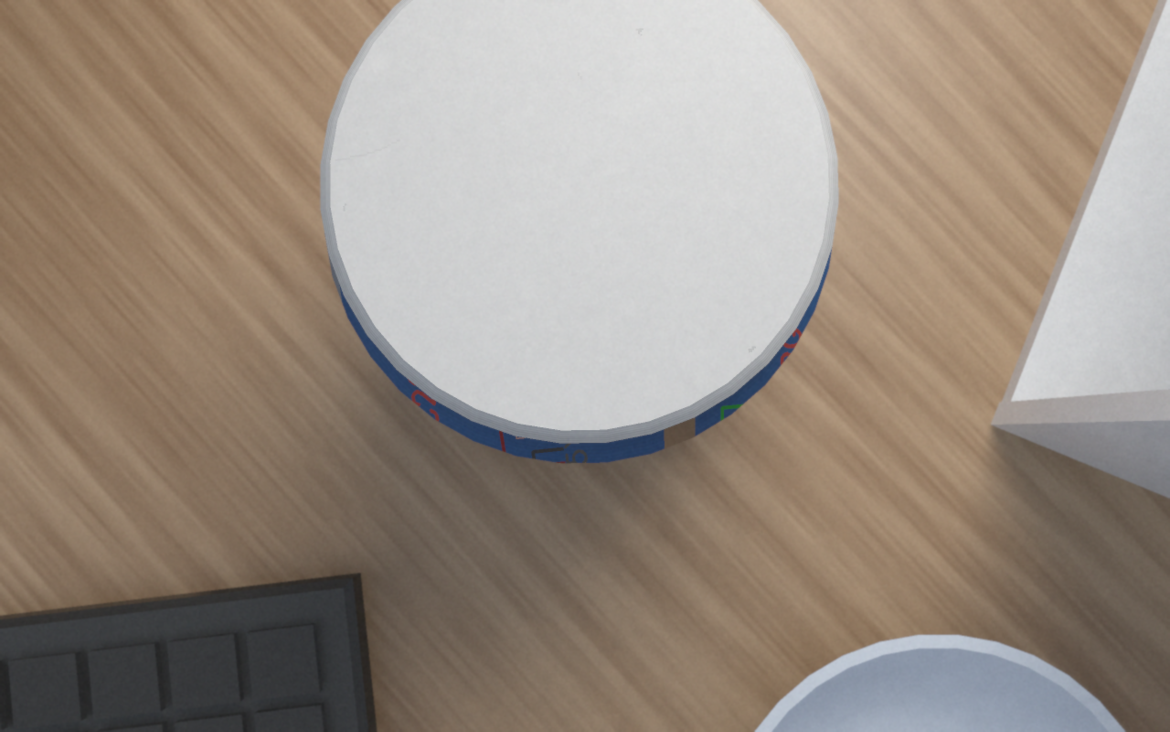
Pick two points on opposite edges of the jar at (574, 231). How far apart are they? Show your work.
True size ≈ 8.0 cm
Endpoints: (324, 231), (834, 231)
Size in pixels = 834 - 324 = 510 px
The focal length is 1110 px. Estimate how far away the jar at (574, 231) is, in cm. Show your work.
Distance from the camera = focal length * true size / size in pixels = 1110 * 8.0 / 510 = 17.4 cm
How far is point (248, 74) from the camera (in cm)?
29.1
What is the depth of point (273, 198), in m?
0.29
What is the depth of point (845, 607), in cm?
28.3
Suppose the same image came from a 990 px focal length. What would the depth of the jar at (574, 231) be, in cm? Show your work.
Distance from the camera = focal length * true size / size in pixels = 990 * 8.0 / 510 = 15.5 cm
